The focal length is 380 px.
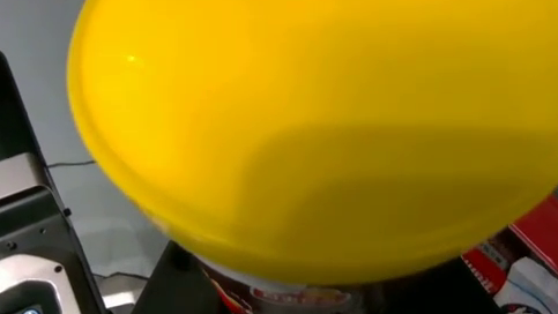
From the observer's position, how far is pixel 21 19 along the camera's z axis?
1650mm

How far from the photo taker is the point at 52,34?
64.27 inches

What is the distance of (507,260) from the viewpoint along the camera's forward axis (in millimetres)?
645

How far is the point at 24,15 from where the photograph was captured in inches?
65.59

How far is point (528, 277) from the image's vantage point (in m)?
0.614

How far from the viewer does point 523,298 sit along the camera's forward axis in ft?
1.980
